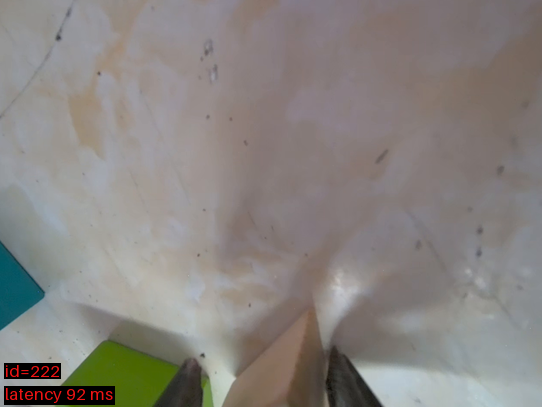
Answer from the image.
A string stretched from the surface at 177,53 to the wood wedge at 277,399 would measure 9.0 cm.
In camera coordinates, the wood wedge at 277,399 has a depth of 7.7 cm.
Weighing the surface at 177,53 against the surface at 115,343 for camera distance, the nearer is the surface at 177,53.
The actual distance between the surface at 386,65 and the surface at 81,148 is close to 10.1 cm.
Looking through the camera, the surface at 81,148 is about 10.2 cm away.
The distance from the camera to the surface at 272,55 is 7.0 cm.
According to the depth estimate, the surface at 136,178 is 9.9 cm from the camera.
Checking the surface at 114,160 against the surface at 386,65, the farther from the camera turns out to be the surface at 114,160.
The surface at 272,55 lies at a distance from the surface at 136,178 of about 6.1 cm.
